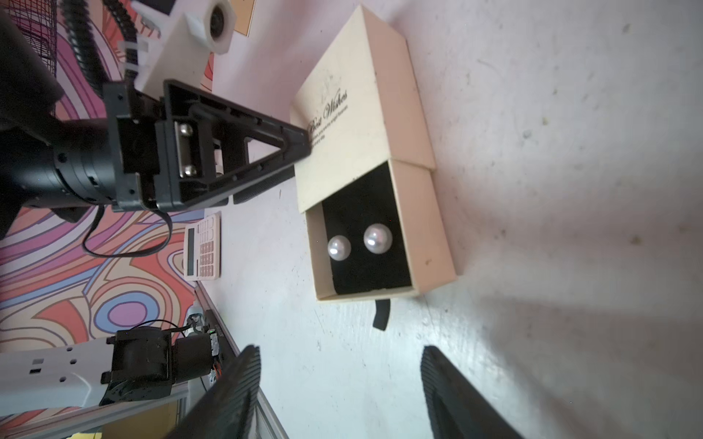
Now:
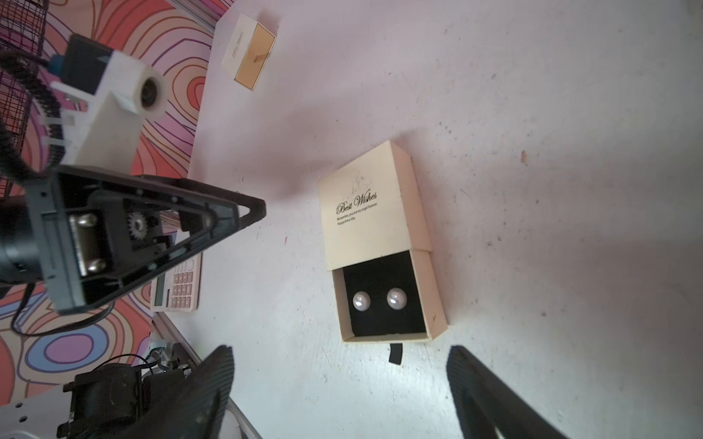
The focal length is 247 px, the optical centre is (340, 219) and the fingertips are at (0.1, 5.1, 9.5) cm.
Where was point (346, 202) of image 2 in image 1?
[316, 118]
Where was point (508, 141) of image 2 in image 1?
out of view
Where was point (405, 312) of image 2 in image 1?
[393, 257]
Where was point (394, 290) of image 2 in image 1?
[374, 226]
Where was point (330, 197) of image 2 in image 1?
[300, 118]
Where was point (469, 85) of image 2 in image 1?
out of view
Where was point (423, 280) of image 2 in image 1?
[413, 208]
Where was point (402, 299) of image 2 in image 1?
[384, 238]
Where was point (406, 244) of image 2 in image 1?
[383, 153]
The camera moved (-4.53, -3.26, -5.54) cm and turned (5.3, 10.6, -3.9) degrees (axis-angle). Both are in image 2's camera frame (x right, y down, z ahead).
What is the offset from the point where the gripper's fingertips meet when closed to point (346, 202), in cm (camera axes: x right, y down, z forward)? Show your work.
In image 1: (316, 118)
Lens distortion: small
Corrected for the turn = (316, 118) rotated by (-5.3, -10.6, 3.9) degrees = (276, 138)
Parallax in x = 276 - 346 = -70 px
Pixels from centre = 276 - 340 = -64 px
Depth = (focal length × move right - pixels from centre × move ahead) / parallax = (247 × (-4.53) - (-64) × (-5.54)) / (-70) = (-1118.91 - 354.56) / (-70) = -1473.47 / (-70) = 21.0 cm
Right of the camera ≈ 0.5 cm
Down from the camera ≈ -1.3 cm
From the fingertips = (right, down, depth) - fingertips = (0.5, -1.3, 21.0) - (0.1, 5.1, 9.5) = (0.4, -6.4, 11.5) cm
Between the fingers? no
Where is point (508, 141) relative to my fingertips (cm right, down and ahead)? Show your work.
In image 1: out of view, so can't triangulate
Depth by eye ≈ 17.0 cm
Right of the camera ≈ 11.6 cm
Down from the camera ≈ -5.0 cm
From the fingertips = (right, down, depth) - fingertips = (11.6, -5.0, 17.0) - (0.1, 5.1, 9.5) = (11.5, -10.1, 7.5) cm
Between the fingers? no
